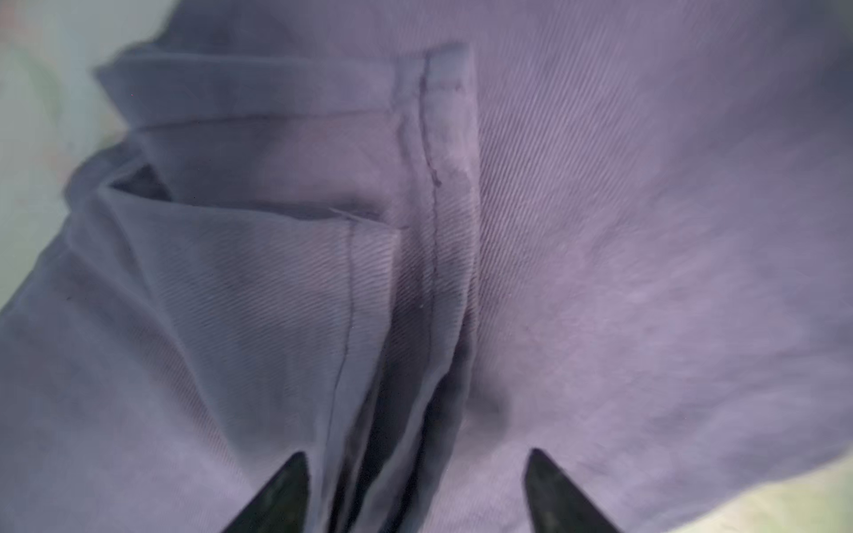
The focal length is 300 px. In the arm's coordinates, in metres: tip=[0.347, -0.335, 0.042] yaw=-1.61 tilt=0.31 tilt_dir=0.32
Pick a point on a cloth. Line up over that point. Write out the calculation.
Cloth: pixel (268, 285)
Where the gripper would land: (418, 429)
Gap right in the image ≈ -0.049 m
Gap up in the image ≈ 0.050 m
Image right, in the arm's axes = (cos(yaw), sin(yaw)) = (cos(-1.61), sin(-1.61)) = (-0.039, -0.999)
Image up, in the arm's axes = (-sin(yaw), cos(yaw)) = (0.999, -0.039)
Move = gap right × image right + gap up × image up = -0.049 × (-0.039, -0.999) + 0.050 × (0.999, -0.039) = (0.052, 0.047) m
Target = tip + move = (0.347, -0.335) + (0.052, 0.047) = (0.399, -0.288) m
Distance to move = √(0.052² + 0.047²) = 0.070 m
Lined up before the move (within 0.02 m)? 0.070 ≥ 0.02, so no
